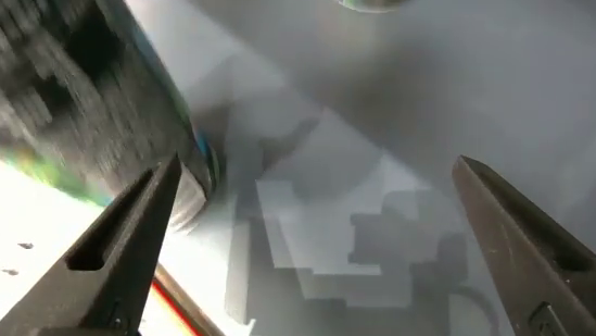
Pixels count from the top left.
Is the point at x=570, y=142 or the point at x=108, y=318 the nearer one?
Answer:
the point at x=108, y=318
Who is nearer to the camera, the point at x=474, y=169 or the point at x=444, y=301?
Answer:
the point at x=474, y=169
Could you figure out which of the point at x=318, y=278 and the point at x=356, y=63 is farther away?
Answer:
the point at x=356, y=63
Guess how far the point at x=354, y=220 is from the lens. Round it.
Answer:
approximately 0.19m
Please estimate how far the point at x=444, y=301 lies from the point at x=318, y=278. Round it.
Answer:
approximately 0.06m
